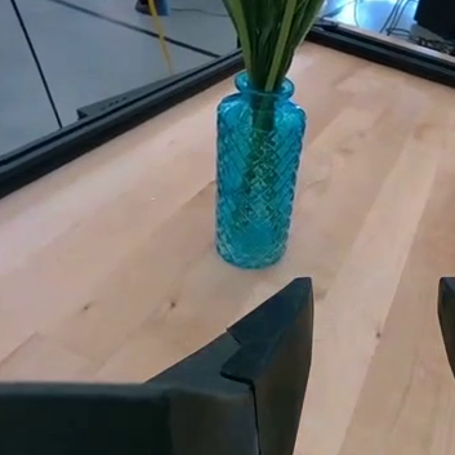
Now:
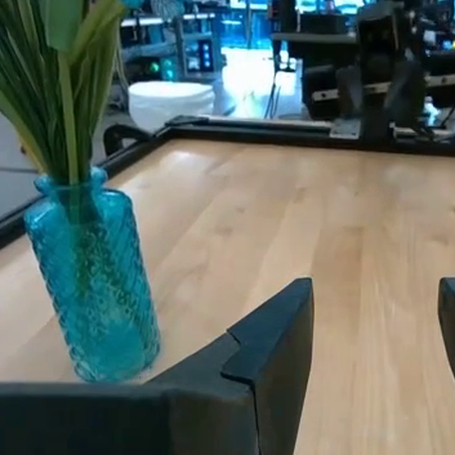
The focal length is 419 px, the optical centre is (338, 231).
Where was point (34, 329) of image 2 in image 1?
[182, 200]
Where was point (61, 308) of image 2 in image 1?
[224, 196]
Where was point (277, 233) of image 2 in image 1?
[395, 167]
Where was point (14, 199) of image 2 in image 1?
[124, 55]
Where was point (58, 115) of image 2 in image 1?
[275, 23]
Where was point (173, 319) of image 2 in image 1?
[296, 224]
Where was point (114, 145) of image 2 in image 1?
hidden
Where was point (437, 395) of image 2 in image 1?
out of view
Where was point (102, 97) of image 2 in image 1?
[313, 14]
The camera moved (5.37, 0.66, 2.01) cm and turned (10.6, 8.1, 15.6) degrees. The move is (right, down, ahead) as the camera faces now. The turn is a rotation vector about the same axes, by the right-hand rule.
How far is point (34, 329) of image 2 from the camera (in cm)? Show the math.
Same point in image 1: (182, 200)
Lens distortion: too large to triangulate
Depth by eye: about 31.6 cm
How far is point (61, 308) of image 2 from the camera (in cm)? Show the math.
Same point in image 1: (224, 196)
Lens distortion: small
Without the rotation = (224, 196) rotated by (-10.6, -8.1, -15.6) degrees = (162, 316)
Disparity in x = 162 - 61 = 101 px
Pixels from centre = 162 - 338 = -176 px
Depth = (focal length * move right - pixels from centre * move ahead) / disparity = (419 * 5.37 - (-176) * 2.01) / 101 = (2250.03 - (-353.76)) / 101 = 2603.79 / 101 = 25.8 cm
